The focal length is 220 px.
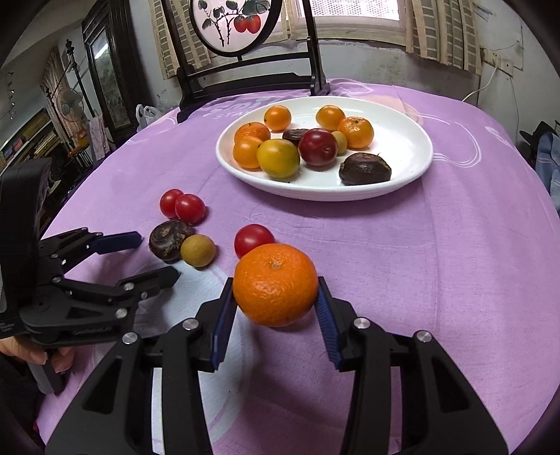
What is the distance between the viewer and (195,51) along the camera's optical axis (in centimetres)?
78.8

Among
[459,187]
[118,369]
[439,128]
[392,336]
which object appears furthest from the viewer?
[439,128]

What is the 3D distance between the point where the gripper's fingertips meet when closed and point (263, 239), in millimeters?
35

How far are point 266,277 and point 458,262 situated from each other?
0.145 m

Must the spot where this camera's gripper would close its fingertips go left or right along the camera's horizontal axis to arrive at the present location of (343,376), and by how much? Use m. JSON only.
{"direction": "right", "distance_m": 0.037}

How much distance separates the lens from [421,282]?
0.400ft

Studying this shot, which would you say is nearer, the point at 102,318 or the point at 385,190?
the point at 102,318

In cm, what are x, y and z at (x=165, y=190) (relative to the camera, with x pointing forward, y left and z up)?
(24.6, 14.3, 4.9)

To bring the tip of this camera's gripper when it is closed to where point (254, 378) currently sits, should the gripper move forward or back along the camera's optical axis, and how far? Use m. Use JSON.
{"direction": "back", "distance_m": 0.024}

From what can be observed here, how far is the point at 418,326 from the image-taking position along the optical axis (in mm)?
104

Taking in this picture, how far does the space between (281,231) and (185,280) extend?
0.088 metres

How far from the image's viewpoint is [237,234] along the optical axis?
0.153 m

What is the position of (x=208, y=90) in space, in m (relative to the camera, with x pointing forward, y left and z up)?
(0.450, 0.177, 0.355)

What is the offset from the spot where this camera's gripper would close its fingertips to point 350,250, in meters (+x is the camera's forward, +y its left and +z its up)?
(0.023, -0.053, 0.020)

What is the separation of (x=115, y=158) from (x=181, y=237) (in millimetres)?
399

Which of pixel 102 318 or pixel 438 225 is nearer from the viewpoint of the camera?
pixel 102 318

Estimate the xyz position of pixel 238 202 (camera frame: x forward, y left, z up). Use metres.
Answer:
(0.207, 0.038, 0.026)

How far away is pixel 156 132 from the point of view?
0.420 m

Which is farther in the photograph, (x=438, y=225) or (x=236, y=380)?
(x=438, y=225)

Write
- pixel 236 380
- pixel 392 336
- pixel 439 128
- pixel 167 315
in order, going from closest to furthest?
pixel 392 336 < pixel 236 380 < pixel 167 315 < pixel 439 128

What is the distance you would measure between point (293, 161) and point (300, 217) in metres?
0.051

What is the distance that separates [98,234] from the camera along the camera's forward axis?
156mm

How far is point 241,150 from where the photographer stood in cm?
20.9

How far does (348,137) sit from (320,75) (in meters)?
0.236

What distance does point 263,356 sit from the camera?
11.4cm

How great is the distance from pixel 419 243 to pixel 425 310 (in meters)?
0.055

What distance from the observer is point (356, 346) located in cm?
6.9
